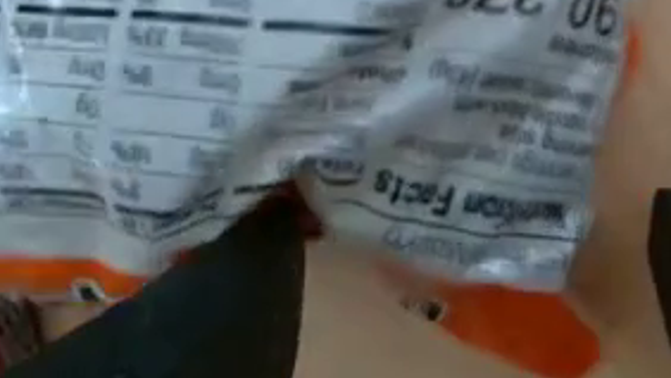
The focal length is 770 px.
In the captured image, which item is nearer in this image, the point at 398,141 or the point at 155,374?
the point at 155,374

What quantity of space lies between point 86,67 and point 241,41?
24mm

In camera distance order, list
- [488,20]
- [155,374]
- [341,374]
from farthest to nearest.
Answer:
[341,374] → [488,20] → [155,374]

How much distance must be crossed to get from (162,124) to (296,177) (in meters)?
0.020

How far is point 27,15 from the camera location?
116 millimetres

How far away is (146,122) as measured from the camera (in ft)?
0.361

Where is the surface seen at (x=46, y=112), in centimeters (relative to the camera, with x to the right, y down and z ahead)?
(-4.1, -1.1, 11.5)

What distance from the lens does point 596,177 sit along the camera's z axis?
0.117 meters

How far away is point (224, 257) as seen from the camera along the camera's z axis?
86mm

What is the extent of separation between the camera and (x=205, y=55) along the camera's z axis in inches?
4.22

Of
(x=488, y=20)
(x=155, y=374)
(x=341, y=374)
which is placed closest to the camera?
(x=155, y=374)

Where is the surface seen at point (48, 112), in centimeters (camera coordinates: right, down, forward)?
(-4.1, -1.1, 11.5)

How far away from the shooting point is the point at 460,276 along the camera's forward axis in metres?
0.116

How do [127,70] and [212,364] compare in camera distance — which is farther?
[127,70]

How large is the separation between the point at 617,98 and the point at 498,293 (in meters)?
0.035

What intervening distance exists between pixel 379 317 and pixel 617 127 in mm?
49

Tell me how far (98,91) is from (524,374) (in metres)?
0.076

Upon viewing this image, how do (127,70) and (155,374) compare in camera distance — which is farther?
(127,70)

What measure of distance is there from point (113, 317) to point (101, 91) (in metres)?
0.047

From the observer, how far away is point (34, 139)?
11.6 cm

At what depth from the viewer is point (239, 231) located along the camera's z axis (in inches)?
3.72

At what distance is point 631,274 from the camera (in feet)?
0.377

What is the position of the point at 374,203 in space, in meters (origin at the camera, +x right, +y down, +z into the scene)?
(0.006, 0.002, 0.111)
